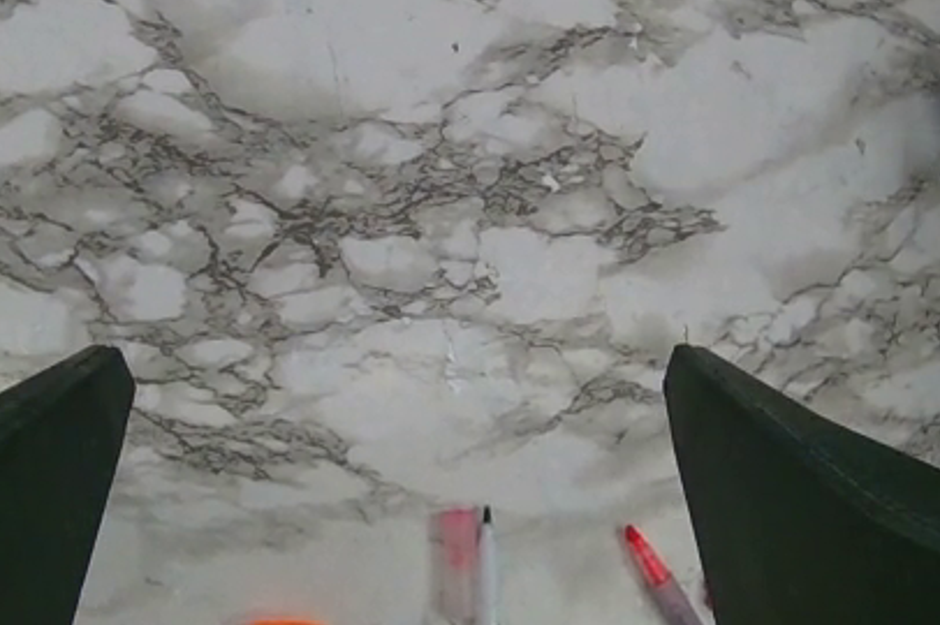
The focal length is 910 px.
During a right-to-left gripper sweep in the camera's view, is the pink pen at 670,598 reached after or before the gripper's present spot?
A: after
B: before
B
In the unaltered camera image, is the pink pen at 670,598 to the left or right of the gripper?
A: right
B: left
A
